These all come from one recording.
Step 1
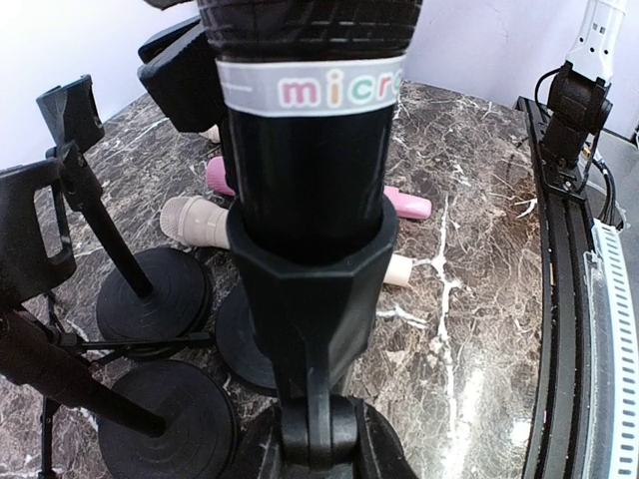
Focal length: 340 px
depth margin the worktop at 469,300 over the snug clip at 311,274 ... 20.8 centimetres
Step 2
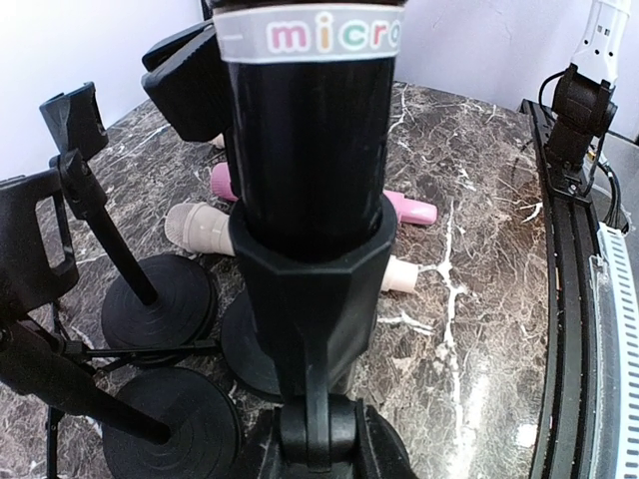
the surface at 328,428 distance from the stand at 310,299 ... 3.2 centimetres
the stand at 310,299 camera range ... 7.5 centimetres
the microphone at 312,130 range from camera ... 5.5 centimetres
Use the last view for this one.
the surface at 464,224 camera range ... 33.9 centimetres
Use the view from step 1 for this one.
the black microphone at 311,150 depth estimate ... 5.6 centimetres
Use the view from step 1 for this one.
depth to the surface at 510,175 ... 39.2 centimetres
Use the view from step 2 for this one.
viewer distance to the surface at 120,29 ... 49.8 centimetres
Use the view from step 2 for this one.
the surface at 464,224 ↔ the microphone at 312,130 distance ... 32.7 centimetres
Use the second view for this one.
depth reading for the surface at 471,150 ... 43.0 centimetres
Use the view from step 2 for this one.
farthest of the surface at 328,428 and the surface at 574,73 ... the surface at 574,73
